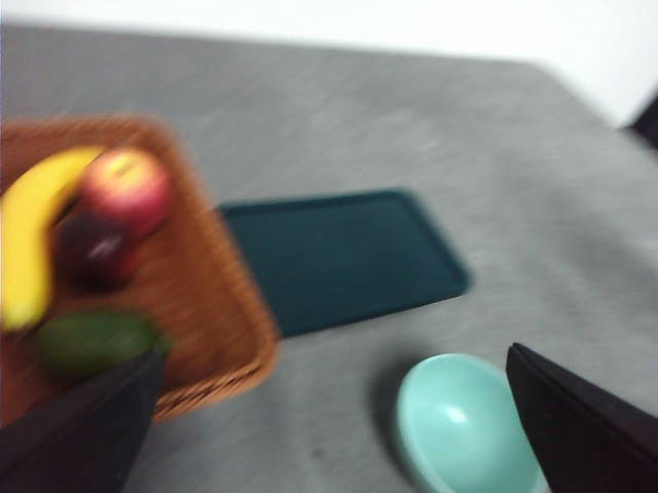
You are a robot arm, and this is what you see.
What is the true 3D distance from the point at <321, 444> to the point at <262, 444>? 4.6 cm
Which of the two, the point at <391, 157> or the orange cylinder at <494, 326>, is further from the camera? can't see any orange cylinder
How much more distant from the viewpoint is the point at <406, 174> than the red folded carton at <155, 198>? can't see any red folded carton
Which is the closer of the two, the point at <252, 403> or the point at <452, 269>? the point at <252, 403>
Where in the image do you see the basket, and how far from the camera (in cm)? <235, 309>, 36.1 cm
